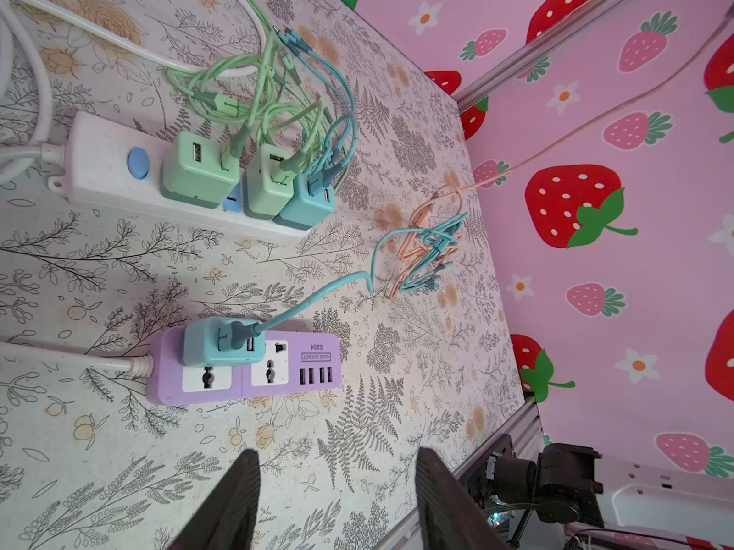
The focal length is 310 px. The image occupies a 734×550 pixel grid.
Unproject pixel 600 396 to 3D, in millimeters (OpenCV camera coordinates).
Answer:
(474, 233, 663)

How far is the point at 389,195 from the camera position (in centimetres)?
47.7

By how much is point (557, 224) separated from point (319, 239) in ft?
1.99

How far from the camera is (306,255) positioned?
328 mm

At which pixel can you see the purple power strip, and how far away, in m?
(241, 381), 0.217 m

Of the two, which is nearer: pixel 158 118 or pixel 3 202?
pixel 3 202

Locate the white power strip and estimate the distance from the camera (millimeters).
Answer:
(103,161), 185 millimeters

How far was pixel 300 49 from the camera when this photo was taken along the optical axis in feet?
1.28

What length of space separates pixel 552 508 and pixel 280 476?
0.38 m

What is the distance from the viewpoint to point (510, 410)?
0.62 meters

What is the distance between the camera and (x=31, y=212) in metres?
0.17

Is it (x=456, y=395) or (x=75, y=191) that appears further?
(x=456, y=395)

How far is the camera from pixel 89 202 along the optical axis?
7.33 inches

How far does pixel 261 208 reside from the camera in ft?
0.79

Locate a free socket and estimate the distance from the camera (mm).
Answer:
(269,372), 240 mm

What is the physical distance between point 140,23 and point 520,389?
79.6cm

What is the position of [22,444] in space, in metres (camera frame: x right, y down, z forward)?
(-0.189, 0.087, 0.150)

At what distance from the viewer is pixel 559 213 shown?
72.1 centimetres

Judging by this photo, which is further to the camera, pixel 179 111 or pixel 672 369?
pixel 672 369

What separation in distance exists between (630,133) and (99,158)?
0.84 m

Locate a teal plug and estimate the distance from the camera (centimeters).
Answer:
[308,205], 24.9 centimeters
